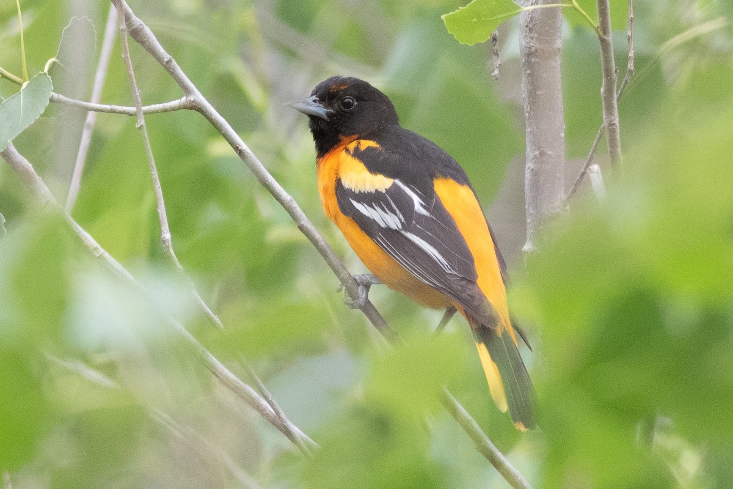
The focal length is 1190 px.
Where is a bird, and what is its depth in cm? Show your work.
Location: (417, 226)
Edge pixels: (320, 85), (534, 425)
Size in the image = √((534 − 320)² + (425 − 85)²) = 402 px
True size ≈ 17.3 cm
Depth = focal length × true size ÷ size in the image = 1190 × 17.3 ÷ 402 = 51.2 cm
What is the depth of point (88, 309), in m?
0.239
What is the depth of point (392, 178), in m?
0.524
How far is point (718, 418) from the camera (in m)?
0.228
